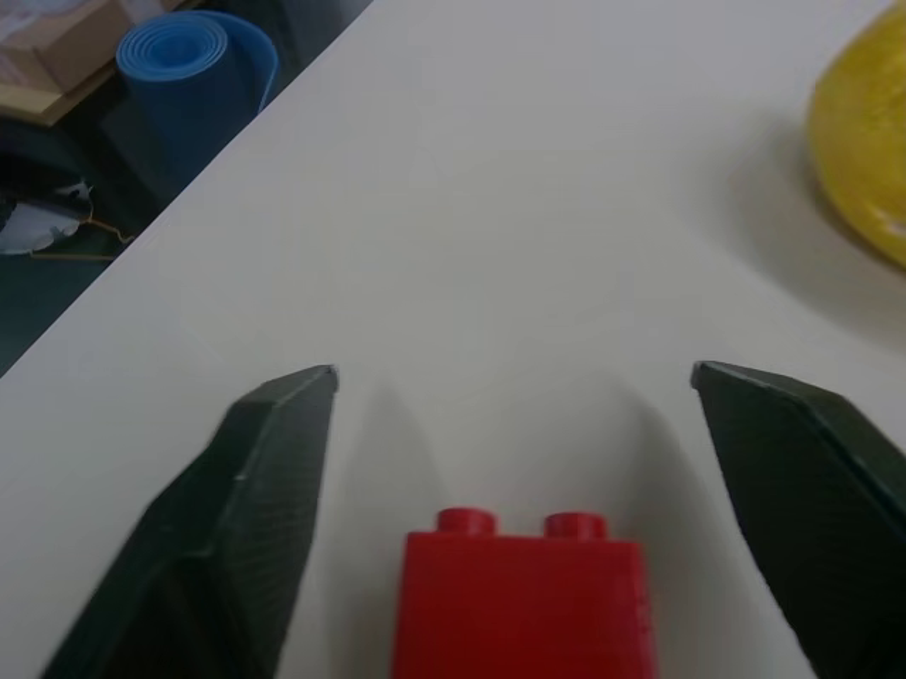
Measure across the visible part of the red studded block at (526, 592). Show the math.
True size ≈ 3.4 cm
Edges: (399, 592), (646, 592)
Size in pixels = 646 - 399 = 247 px
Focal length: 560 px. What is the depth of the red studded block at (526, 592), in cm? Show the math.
Distance from the camera = focal length · true size / size in pixels = 560 · 3.4 / 247 = 7.7 cm
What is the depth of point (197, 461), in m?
0.064
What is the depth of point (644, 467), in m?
0.105
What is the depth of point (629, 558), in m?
0.077
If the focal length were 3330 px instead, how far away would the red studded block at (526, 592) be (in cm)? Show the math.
Distance from the camera = focal length · true size / size in pixels = 3330 · 3.4 / 247 = 45.8 cm
